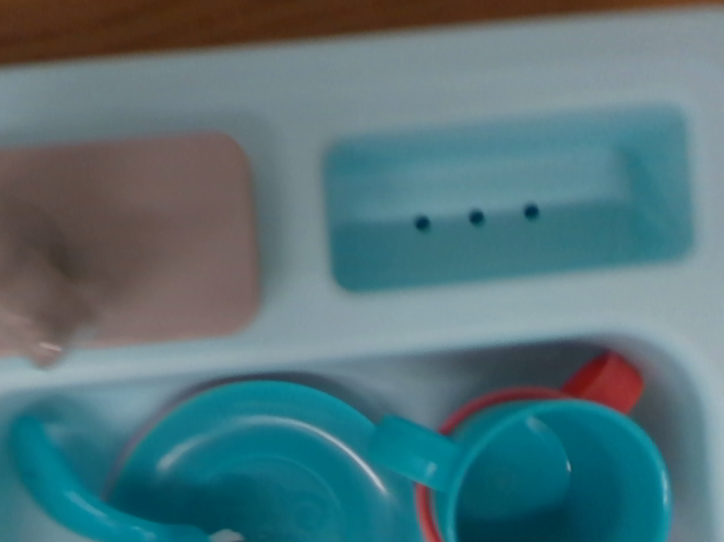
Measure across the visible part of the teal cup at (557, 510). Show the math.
Actual size ≈ 6.0 cm
Endpoints: (438, 525), (671, 496)
Size in the image = √((671 - 438)² + (525 - 496)²) = 235 px
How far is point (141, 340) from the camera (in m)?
0.232
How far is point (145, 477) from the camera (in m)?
0.299
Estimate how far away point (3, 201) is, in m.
0.195
